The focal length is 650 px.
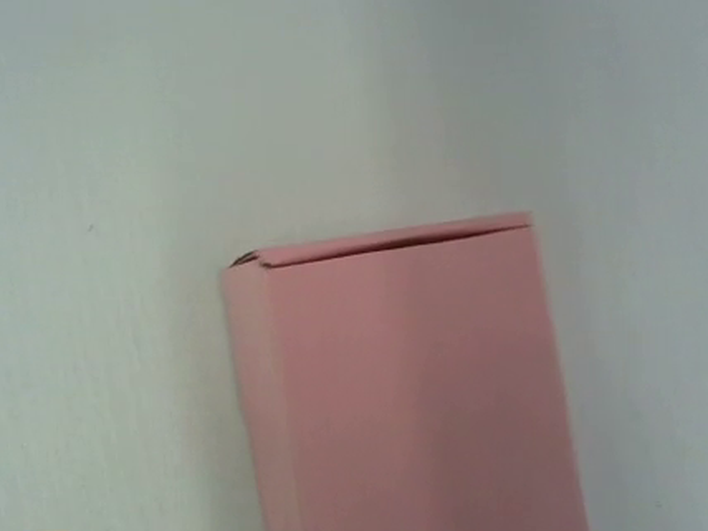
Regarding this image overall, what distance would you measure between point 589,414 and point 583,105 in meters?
0.142

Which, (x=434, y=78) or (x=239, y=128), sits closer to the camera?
(x=239, y=128)

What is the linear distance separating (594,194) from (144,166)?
194 mm

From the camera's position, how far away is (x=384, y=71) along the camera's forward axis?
0.851 ft

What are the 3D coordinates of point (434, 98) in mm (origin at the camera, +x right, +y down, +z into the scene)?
(33, -68, 267)

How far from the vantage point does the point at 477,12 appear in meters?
0.281

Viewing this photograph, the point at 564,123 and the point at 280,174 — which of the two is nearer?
the point at 280,174

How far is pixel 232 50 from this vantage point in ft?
0.777

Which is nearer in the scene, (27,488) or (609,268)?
(27,488)

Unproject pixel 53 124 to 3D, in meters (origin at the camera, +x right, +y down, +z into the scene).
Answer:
(-0.094, -0.044, 0.211)

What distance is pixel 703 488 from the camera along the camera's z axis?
29.7 centimetres

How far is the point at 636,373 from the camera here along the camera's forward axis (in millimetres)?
290

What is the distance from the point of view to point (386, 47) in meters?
0.261

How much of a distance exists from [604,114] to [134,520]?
0.261 m

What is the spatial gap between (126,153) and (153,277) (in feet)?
0.136

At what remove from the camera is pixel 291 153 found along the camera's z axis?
0.240m

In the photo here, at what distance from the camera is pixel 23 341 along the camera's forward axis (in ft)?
0.656
